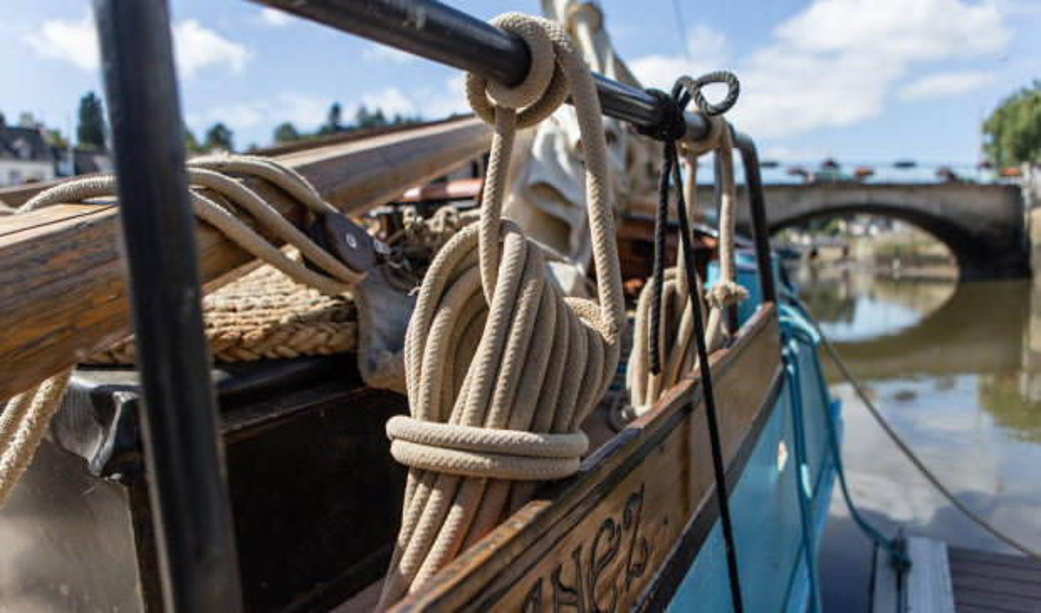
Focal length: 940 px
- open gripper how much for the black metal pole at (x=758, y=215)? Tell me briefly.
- The black metal pole at (x=758, y=215) measures 0.04 metres across.
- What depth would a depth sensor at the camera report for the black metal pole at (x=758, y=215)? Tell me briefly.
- Looking through the camera, the black metal pole at (x=758, y=215) is about 3.22 metres away.
